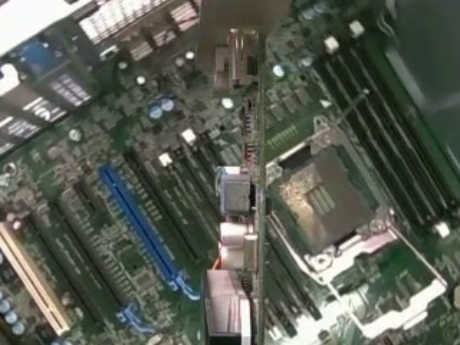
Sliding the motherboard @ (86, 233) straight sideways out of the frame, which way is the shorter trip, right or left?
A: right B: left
B
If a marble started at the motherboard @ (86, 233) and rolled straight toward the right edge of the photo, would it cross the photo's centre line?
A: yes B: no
A
